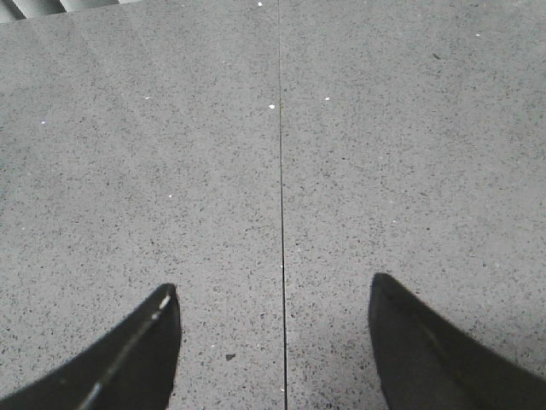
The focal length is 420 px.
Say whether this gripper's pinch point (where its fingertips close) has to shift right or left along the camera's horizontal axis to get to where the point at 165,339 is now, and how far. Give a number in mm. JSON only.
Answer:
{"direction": "left", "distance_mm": 27}

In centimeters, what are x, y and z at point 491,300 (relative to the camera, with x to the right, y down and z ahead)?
(16.2, 7.7, 31.0)

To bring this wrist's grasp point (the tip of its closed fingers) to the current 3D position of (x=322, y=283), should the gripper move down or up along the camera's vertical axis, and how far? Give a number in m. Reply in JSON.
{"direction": "down", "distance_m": 0.039}

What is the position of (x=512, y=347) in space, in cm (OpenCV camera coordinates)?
(16.7, 10.5, 29.2)

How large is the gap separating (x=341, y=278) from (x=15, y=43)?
56.8cm

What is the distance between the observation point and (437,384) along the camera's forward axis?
73 millimetres

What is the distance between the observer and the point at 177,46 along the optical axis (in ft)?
1.761

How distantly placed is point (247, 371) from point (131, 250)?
15.3 cm

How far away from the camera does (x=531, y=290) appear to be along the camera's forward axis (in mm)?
309

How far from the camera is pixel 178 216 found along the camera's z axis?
39.5 centimetres

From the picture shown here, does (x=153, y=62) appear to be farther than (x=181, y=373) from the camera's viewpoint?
Yes

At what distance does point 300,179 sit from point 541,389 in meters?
0.335

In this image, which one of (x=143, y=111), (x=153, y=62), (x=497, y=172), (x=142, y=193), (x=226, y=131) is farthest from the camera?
(x=153, y=62)

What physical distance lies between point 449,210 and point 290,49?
10.53 inches

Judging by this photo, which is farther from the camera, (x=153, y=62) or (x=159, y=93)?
(x=153, y=62)

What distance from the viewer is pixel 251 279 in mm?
349

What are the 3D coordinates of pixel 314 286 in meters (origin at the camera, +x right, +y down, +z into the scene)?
(0.035, 0.073, 0.337)

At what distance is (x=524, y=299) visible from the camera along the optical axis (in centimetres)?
30.7

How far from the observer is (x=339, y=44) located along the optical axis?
1.606ft

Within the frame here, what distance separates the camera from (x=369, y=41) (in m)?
0.484

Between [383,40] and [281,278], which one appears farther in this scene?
[383,40]

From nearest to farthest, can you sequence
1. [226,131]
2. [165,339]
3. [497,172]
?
[165,339] < [497,172] < [226,131]

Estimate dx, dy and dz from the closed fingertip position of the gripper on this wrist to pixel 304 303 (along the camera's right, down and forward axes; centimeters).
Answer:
(2.4, 5.3, 21.4)

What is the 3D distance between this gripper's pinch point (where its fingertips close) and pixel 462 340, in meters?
0.050

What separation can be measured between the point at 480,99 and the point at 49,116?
0.474 metres

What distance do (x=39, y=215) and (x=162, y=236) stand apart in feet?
0.450

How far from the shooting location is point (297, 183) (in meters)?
0.394
